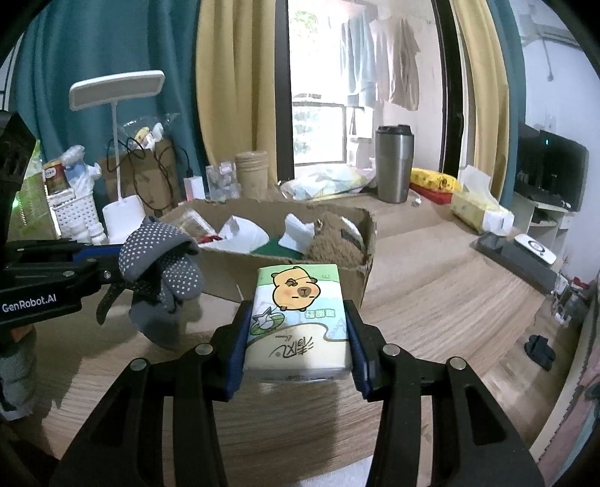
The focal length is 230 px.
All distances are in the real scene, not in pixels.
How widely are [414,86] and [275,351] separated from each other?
162.9cm

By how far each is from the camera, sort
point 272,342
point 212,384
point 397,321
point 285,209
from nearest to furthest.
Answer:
point 212,384 → point 272,342 → point 397,321 → point 285,209

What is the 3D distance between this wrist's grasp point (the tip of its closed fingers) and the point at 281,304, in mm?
23

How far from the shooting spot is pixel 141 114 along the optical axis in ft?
1.228

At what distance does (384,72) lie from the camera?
1178 millimetres

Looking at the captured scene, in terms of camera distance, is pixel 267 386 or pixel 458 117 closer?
pixel 267 386

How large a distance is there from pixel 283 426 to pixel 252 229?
0.652 feet

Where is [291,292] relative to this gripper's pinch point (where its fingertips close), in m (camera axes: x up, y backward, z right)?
(0.013, 0.015, -0.003)

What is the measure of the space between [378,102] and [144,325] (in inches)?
74.64

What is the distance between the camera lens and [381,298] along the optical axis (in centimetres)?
22.5

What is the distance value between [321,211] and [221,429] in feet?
0.818

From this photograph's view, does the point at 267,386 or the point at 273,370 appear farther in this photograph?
the point at 267,386

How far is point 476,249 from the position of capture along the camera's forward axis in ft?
0.936

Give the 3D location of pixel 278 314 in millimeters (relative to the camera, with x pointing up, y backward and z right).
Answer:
(-32, -104, -8)

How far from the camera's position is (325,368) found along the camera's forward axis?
84 mm

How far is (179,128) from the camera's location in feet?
1.411

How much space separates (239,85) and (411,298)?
1.813 ft

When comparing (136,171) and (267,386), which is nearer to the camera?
(267,386)

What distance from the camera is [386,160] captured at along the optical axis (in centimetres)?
43.4

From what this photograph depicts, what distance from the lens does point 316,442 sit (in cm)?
10.8

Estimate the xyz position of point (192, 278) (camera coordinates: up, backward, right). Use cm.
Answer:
(-2.0, -12.6, -6.1)

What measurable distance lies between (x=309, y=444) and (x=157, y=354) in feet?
0.492

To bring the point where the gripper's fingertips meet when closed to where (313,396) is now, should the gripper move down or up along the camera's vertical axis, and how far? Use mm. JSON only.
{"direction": "down", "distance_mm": 72}

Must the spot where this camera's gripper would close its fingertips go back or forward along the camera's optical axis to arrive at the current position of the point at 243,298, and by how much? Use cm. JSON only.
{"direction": "forward", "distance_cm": 9.1}

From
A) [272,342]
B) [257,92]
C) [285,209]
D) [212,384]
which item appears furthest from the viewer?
[257,92]

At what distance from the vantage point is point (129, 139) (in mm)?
362

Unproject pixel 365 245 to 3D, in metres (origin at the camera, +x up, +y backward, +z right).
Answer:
(-0.001, -0.201, 0.062)
